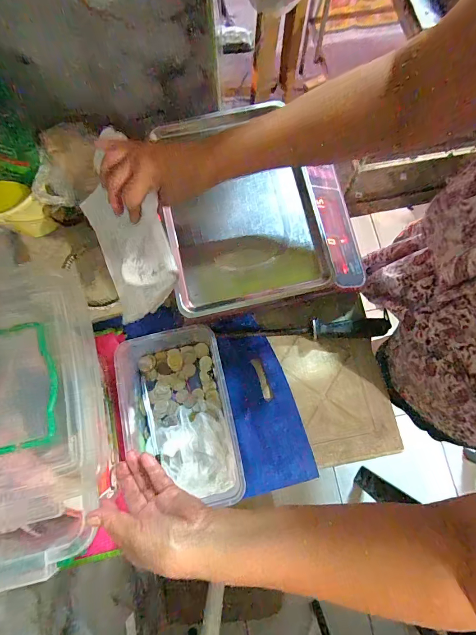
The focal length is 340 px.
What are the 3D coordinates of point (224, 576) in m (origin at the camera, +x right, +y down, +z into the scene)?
(-0.012, 0.224, 0.296)

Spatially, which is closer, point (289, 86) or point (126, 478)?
point (126, 478)

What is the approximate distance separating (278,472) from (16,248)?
582 millimetres

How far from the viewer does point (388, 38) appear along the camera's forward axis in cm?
153.1

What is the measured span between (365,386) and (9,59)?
70.7cm

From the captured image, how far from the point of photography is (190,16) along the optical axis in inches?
17.85

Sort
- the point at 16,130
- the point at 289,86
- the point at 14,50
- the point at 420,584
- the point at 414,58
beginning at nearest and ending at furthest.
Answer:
the point at 420,584, the point at 414,58, the point at 14,50, the point at 16,130, the point at 289,86

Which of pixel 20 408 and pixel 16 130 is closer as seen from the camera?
pixel 20 408

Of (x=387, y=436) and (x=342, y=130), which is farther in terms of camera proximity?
(x=387, y=436)

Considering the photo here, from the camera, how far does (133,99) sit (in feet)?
1.81

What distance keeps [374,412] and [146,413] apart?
1.230ft

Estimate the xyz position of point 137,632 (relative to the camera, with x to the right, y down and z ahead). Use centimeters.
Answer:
(-23.0, 72.2, 78.3)

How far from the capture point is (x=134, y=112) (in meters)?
0.58

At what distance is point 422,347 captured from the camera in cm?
44.9

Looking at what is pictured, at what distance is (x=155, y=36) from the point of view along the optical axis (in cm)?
46.7

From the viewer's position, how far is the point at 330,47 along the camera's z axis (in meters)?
1.50

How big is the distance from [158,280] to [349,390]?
1.210 feet

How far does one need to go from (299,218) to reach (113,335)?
360mm

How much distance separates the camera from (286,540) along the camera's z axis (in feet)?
0.99

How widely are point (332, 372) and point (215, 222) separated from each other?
1.034 feet

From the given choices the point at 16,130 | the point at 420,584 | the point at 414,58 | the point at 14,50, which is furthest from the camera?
the point at 16,130

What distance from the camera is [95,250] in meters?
0.64

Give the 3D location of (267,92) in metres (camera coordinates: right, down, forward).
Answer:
(0.118, -0.917, 1.391)
